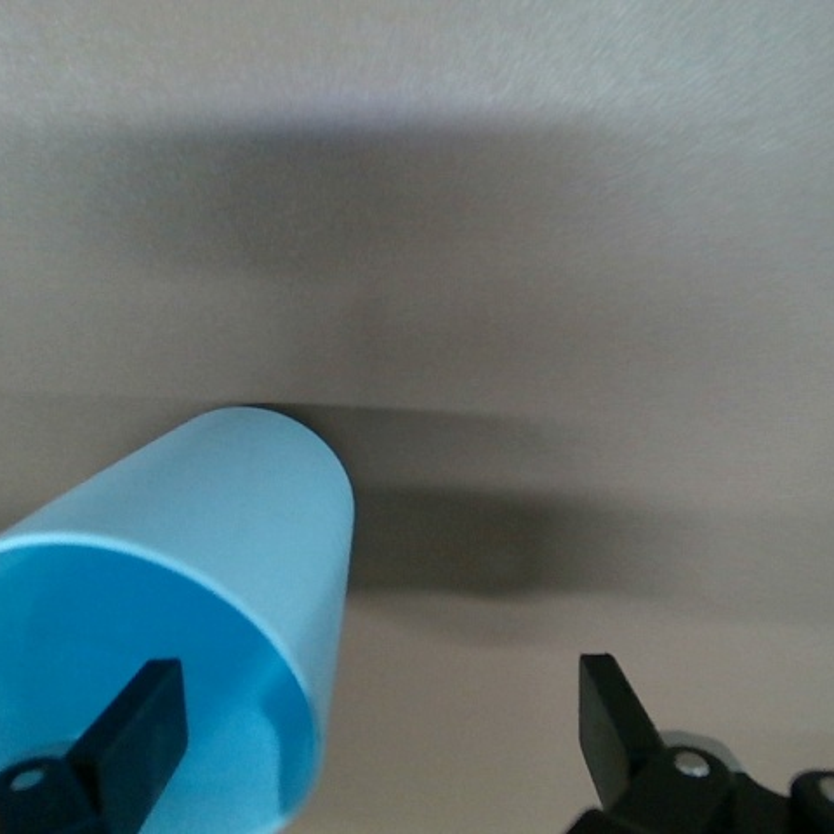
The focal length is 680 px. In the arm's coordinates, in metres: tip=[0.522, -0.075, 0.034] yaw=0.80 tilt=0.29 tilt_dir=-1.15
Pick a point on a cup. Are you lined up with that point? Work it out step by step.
Cup: at (202, 551)
Going straight down, the gripper lands at: (407, 559)
Offset right in the image ≈ -0.025 m
Offset up in the image ≈ 0.051 m
Image right, in the arm's axes = (cos(yaw), sin(yaw)) = (cos(0.80), sin(0.80)) = (0.697, 0.717)
Image up, in the arm's axes = (-sin(yaw), cos(yaw)) = (-0.717, 0.697)
Move = offset right × image right + offset up × image up = -0.025 × (0.697, 0.717) + 0.051 × (-0.717, 0.697) = (-0.054, 0.018) m
New position = tip + move = (0.522, -0.075) + (-0.054, 0.018) = (0.468, -0.057) m
Length of the move = √((-0.054)² + 0.018²) = 0.057 m
Lined up (within 0.02 m)? 0.057 ≥ 0.02, so no
